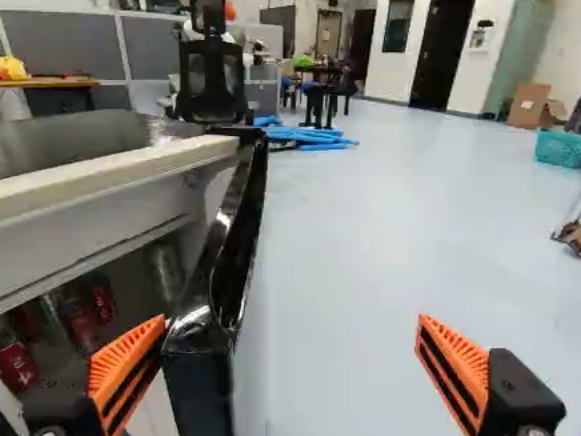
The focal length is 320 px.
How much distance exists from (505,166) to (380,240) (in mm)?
2488

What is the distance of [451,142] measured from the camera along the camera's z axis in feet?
14.36

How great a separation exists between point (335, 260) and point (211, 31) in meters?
1.40

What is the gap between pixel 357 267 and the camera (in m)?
1.59

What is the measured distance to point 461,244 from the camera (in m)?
1.89

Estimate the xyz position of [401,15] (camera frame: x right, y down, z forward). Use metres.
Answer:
(2.251, -4.065, 6.890)

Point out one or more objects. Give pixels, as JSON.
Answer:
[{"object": "fridge", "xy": [16, 148]}]

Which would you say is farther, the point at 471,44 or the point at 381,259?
the point at 471,44

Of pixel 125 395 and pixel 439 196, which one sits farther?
pixel 439 196

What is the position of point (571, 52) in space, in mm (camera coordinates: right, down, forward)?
(4453, -2610, 5265)

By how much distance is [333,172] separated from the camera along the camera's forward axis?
9.789 ft

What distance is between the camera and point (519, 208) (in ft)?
7.96

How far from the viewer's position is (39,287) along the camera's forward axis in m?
0.40

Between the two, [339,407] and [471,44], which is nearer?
[339,407]

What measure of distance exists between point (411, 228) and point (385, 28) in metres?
6.76

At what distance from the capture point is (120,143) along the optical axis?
45.9cm

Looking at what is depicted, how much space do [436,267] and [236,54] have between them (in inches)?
64.15

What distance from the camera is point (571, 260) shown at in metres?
1.80
